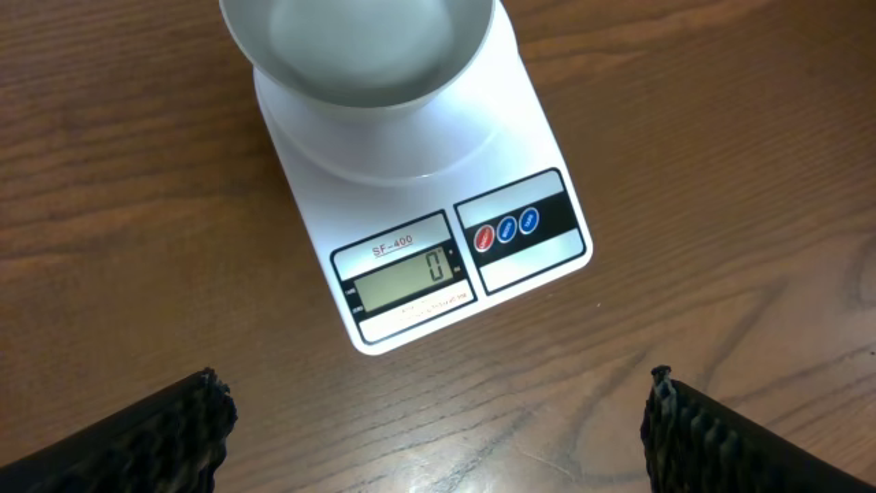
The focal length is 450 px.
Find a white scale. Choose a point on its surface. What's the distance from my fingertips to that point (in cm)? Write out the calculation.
Where the fingertips would meet: pixel (438, 404), depth ~ 9.5 cm
White scale: pixel (442, 237), depth ~ 25.0 cm
Forward = object depth - fingertip depth = 25.0 - 9.5 = 15.5 cm
Right of the fingertips ~ 0.1 cm
Down from the fingertips ~ -3.9 cm
Total distance = sqrt(forward**2 + right**2 + down**2) = sqrt(15.5**2 + 0.1**2 + (-3.9)**2) = 16.0 cm
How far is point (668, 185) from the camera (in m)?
0.30
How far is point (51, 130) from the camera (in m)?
0.24
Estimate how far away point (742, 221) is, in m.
0.30
